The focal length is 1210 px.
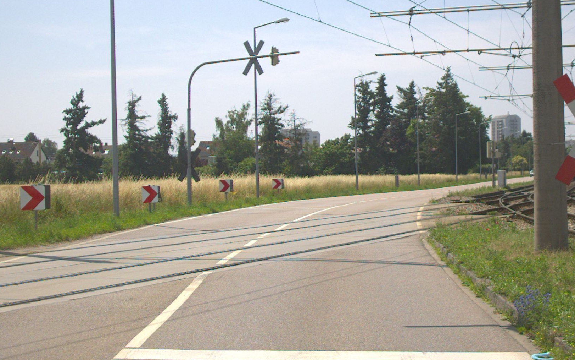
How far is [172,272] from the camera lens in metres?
16.6

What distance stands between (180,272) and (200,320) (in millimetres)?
5115

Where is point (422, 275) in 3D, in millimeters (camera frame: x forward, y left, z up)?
(16166, -1794, -1264)

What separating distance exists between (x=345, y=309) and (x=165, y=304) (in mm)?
1909

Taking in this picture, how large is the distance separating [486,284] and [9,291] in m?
5.59

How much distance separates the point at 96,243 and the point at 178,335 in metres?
13.5

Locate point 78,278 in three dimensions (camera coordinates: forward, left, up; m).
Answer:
(15.91, 2.73, -1.28)

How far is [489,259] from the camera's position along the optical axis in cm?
1627

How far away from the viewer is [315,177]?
74.5m

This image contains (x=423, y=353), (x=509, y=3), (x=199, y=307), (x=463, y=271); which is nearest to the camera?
(x=423, y=353)

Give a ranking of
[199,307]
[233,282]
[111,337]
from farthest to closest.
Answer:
[233,282], [199,307], [111,337]

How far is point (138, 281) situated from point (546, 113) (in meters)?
6.16

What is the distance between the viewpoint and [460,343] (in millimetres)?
10219

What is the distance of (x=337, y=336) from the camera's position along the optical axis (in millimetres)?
10687

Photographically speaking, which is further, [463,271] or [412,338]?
[463,271]

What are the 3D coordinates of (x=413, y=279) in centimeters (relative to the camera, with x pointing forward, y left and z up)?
(1555, -161, -126)

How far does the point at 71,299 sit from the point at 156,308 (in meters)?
1.16

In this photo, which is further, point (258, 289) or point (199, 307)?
point (258, 289)

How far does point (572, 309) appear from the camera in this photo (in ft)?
34.2

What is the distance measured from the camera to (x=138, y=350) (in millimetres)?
9805

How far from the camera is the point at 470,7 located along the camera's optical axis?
148ft

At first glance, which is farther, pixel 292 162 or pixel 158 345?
pixel 292 162

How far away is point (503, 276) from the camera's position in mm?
14069
